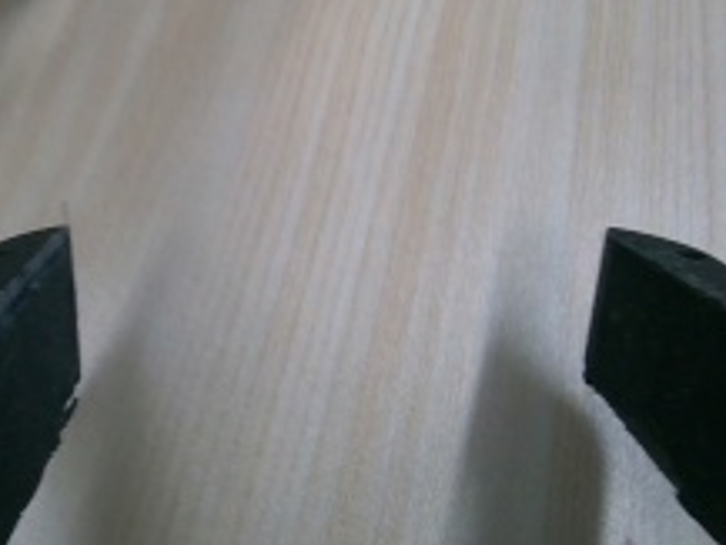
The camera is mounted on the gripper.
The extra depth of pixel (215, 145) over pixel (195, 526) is 26 millimetres.
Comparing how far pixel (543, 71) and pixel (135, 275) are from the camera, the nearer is pixel (135, 275).
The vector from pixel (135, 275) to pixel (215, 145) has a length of 28 millimetres.
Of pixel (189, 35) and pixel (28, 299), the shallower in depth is pixel (28, 299).
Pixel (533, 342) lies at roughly 117 millimetres from the camera.
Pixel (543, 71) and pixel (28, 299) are 105 millimetres apart.
